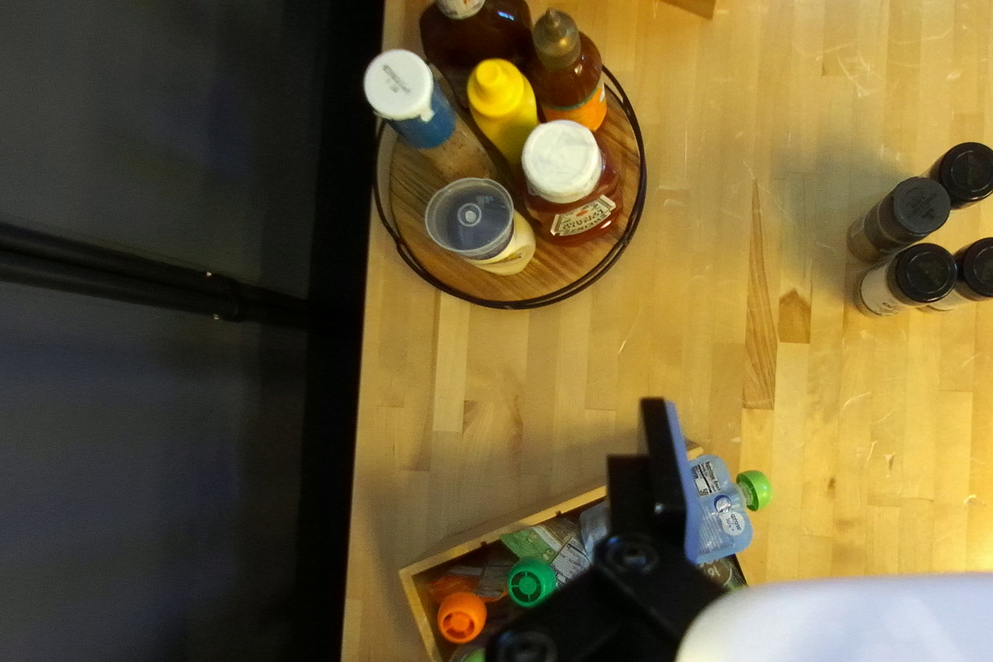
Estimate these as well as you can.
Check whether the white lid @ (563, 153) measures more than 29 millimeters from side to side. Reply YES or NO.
YES
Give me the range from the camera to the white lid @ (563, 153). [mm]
roughly 469 millimeters
